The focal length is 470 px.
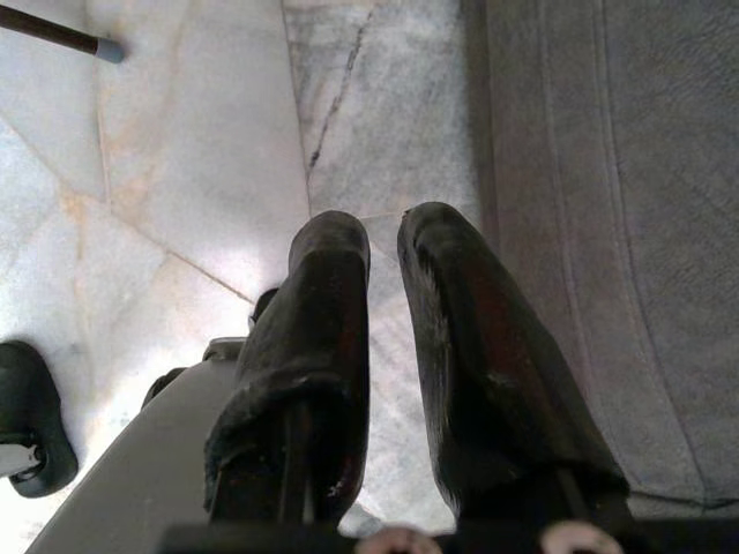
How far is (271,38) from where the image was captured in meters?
0.648

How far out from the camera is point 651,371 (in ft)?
0.986

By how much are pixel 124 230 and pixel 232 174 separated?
0.520 ft

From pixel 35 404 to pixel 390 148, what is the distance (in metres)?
0.576

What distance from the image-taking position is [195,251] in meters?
0.624

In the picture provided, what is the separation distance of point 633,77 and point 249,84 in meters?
0.502

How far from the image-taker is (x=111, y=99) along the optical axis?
24.23 inches

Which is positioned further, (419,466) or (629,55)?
(419,466)

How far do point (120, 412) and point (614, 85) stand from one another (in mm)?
663

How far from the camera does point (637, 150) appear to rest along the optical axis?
29.2 centimetres

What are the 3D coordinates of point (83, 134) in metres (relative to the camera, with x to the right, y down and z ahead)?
(-0.374, -0.181, 0.612)

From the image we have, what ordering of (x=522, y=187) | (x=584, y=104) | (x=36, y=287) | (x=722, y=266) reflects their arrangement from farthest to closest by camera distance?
(x=36, y=287) → (x=522, y=187) → (x=584, y=104) → (x=722, y=266)

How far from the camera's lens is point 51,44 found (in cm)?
60.3

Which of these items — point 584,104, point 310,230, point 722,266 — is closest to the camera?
point 310,230

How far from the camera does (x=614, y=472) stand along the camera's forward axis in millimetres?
72

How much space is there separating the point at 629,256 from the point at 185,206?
53.2 cm

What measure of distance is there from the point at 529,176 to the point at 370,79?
0.381 m

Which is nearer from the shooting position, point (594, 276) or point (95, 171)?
point (594, 276)

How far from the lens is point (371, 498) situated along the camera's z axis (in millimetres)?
674

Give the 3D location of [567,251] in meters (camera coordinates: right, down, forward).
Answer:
(0.144, -0.016, 0.340)

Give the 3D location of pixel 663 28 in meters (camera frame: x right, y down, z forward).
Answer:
(0.171, -0.142, 0.272)

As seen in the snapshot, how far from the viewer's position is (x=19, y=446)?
578 millimetres

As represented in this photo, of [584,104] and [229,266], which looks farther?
[229,266]
